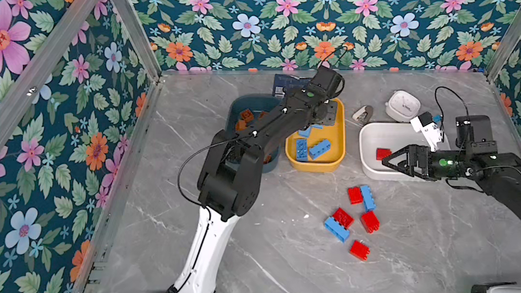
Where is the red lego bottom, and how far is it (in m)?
(358, 249), 0.853 m
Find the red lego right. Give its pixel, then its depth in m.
(368, 219), 0.881 m
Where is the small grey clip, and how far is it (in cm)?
(363, 114), 108.7 cm
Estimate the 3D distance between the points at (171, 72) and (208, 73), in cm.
13.5
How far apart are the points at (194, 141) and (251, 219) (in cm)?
30.2
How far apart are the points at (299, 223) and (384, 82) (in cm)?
56.2
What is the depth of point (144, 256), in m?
0.85
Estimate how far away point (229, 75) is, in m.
1.22
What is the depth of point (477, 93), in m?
1.17
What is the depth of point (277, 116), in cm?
66.9
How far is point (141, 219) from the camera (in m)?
0.91
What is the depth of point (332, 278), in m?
0.81
